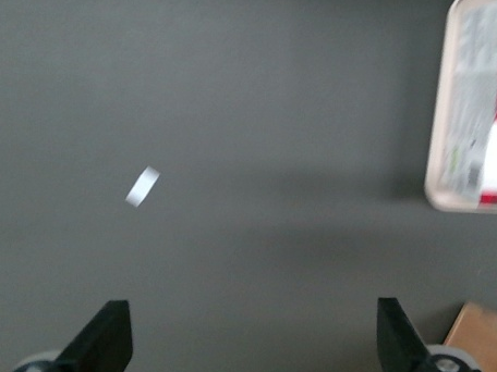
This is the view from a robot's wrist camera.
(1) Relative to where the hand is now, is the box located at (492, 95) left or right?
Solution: Right
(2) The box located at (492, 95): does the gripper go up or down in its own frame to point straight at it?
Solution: Up
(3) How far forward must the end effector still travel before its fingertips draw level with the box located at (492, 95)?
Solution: About 27.9 cm
